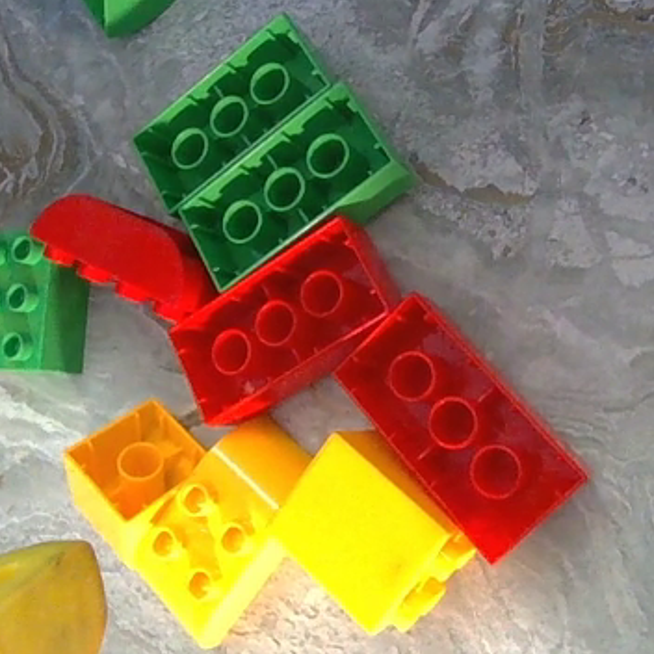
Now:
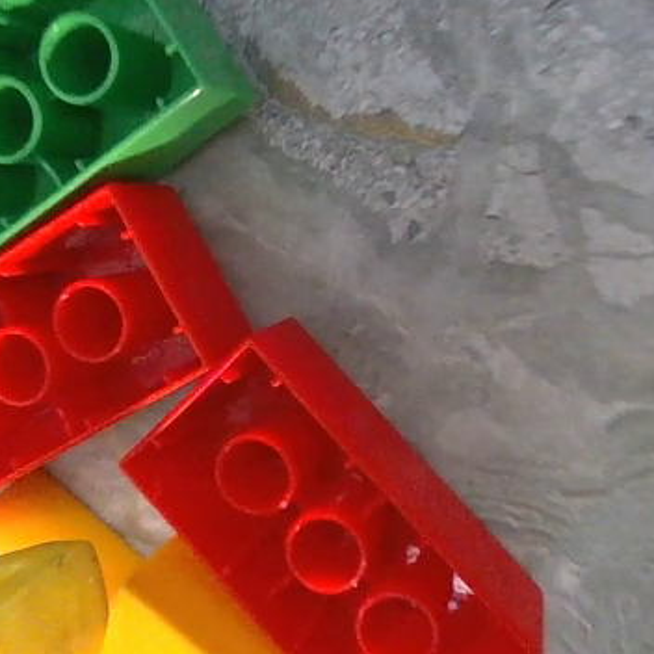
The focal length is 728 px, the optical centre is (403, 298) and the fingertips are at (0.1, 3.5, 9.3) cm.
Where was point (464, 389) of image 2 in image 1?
[539, 345]
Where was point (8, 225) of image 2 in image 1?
[281, 242]
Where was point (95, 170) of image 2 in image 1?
[331, 210]
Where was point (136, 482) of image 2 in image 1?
[341, 382]
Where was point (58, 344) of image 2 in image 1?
[301, 307]
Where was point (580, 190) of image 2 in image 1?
[604, 221]
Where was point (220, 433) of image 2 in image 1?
[393, 353]
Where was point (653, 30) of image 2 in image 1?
[639, 132]
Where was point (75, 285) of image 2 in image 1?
[315, 273]
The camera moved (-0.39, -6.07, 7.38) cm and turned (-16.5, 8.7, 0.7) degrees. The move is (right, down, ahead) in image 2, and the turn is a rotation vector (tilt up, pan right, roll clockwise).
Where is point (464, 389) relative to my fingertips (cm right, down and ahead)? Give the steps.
Match in image 1: (539, 345)
Lens distortion: small
Corrected for the turn = (539, 345) rotated by (16.5, -8.7, -0.7) degrees = (427, 132)
Parallax in y = 132 - 389 = -257 px
Pixels from centre = 132 - 298 = -166 px
Depth = (focal length × move down - pixels from centre × move ahead) / parallax = (728 × (-6.07) - (-166) × 7.38) / (-257) = (-4418.96 - (-1225.08)) / (-257) = -3193.88 / (-257) = 12.4 cm
Right of the camera = (x - centre x) × depth / focal length = (464 - 403) × 12.4 / 728 = 1.0 cm
Down from the camera = (y - centre y) × depth / focal length = (389 - 298) × 12.4 / 728 = 1.6 cm
From the fingertips = (right, down, depth) - fingertips = (1.0, 1.6, 12.4) - (0.1, 3.5, 9.3) = (0.9, -1.9, 3.1) cm
Is that point where the fingertips would close? no
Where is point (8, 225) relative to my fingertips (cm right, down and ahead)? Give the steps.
Match in image 1: (281, 242)
Lens distortion: small
Corrected for the turn = (281, 242) rotated by (16.5, -8.7, -0.7) degrees = (148, 15)
Parallax in y = 15 - 225 = -210 px
Pixels from centre = 15 - 298 = -283 px
Depth = (focal length × move down - pixels from centre × move ahead) / parallax = (728 × (-6.07) - (-283) × 7.38) / (-210) = (-4418.96 - (-2088.54)) / (-210) = -2330.42 / (-210) = 11.1 cm
Right of the camera = (x - centre x) × depth / focal length = (8 - 403) × 11.1 / 728 = -6.0 cm
Down from the camera = (y - centre y) × depth / focal length = (225 - 298) × 11.1 / 728 = -1.1 cm
From the fingertips = (right, down, depth) - fingertips = (-6.0, -1.1, 11.1) - (0.1, 3.5, 9.3) = (-6.1, -4.6, 1.8) cm
Is that point where the fingertips would close? no
